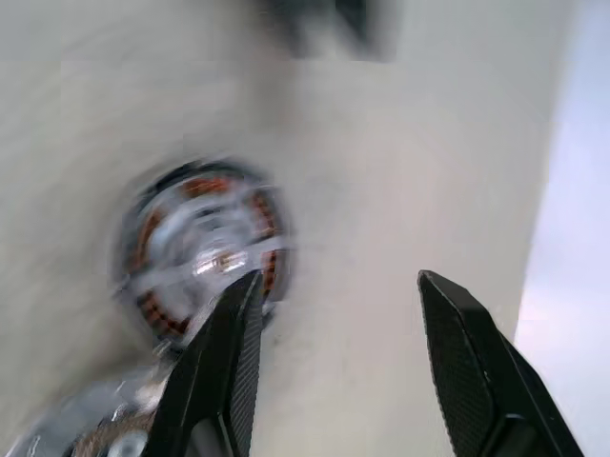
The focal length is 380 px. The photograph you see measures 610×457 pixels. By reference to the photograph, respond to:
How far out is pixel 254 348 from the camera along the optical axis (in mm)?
88

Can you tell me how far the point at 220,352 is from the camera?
7.3 centimetres

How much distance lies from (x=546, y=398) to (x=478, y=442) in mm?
14

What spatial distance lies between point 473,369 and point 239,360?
0.148 feet

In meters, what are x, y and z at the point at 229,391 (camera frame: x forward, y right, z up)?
(0.067, -0.013, -0.029)

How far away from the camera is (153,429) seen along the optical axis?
0.203ft

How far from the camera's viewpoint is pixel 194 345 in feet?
0.248

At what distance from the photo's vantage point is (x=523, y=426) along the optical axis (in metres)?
0.061

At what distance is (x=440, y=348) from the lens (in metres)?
0.088

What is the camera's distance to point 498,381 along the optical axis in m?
0.067

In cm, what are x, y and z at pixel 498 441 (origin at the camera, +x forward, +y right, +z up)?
(6.5, 3.4, -3.7)

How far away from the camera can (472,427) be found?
0.071 meters

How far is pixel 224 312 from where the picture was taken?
8.3 cm

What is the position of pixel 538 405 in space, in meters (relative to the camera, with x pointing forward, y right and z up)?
(0.064, 0.041, -0.031)
